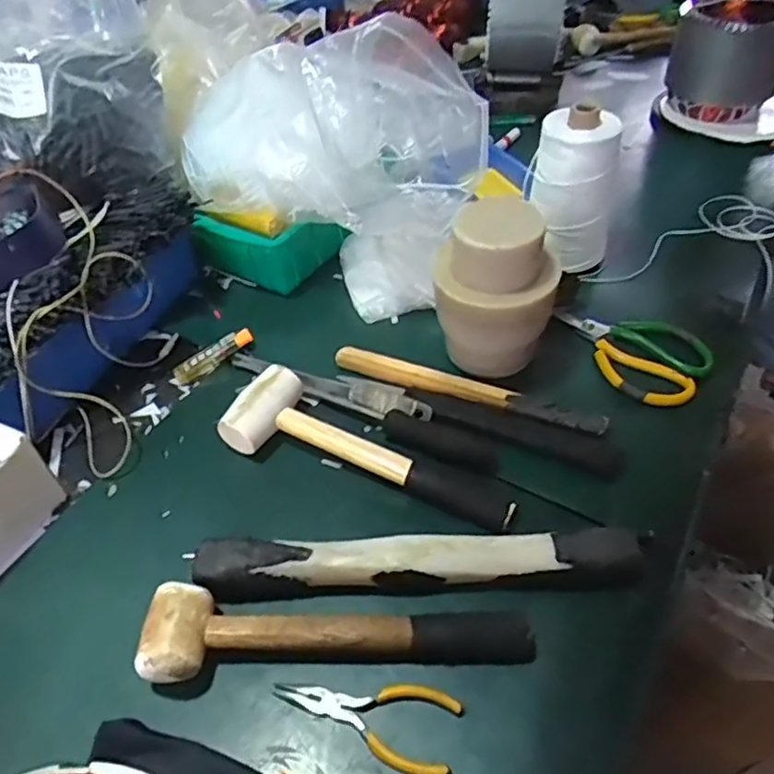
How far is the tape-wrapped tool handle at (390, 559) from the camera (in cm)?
46.4
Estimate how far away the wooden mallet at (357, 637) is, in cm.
43.5
